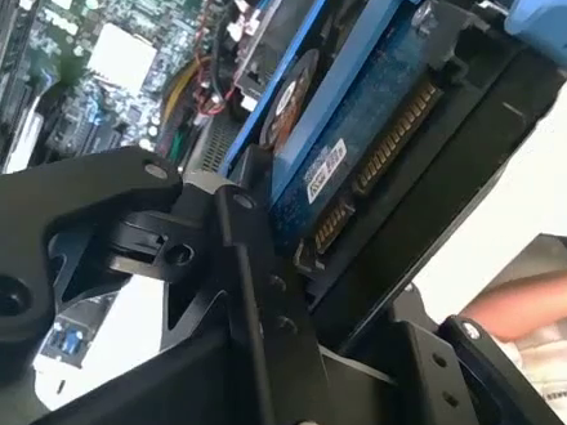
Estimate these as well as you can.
Of the point at (12, 329) and the point at (67, 269), is the latter farther from the camera? Answer yes or no.
yes

Based on this photo, what's the distance between the point at (306, 389) and the point at (538, 349)? Round it. Reply in plain English.
About 69 cm apart.

Depth-wise, which is further back, the point at (443, 381) or the point at (59, 116)? Reply in plain English.
It would be the point at (59, 116).

I'd like the distance from the camera to the point at (30, 408). Round it. Reply in plain English.
It's about 6 cm away.

